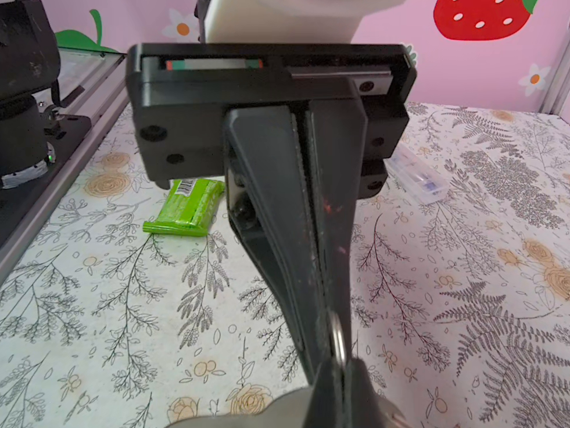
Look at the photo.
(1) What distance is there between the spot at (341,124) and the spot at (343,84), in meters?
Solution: 0.015 meters
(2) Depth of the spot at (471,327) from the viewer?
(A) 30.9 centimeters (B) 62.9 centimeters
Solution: (A) 30.9 centimeters
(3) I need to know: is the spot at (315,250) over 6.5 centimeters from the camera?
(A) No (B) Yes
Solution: (B) Yes
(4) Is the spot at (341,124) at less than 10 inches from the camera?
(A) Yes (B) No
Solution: (A) Yes
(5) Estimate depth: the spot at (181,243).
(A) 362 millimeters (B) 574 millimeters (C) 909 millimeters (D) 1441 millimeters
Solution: (A) 362 millimeters
